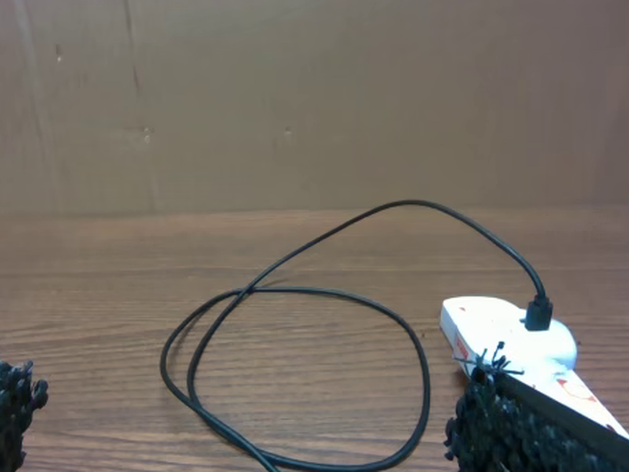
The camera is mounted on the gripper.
how far to the black plug from the fingertips
Give it in cm. Just the number.

27.0

Fingertips: closer than 64 cm to the white power strip?

yes

